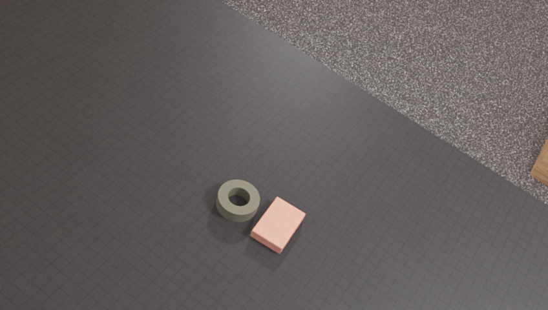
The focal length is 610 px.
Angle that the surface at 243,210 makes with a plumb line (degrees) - 89 deg
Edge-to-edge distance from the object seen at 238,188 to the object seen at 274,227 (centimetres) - 1.3 cm
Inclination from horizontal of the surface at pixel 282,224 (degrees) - 0 deg
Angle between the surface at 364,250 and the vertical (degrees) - 90 deg
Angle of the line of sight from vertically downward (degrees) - 41 deg
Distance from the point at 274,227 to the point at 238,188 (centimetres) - 7.8 cm
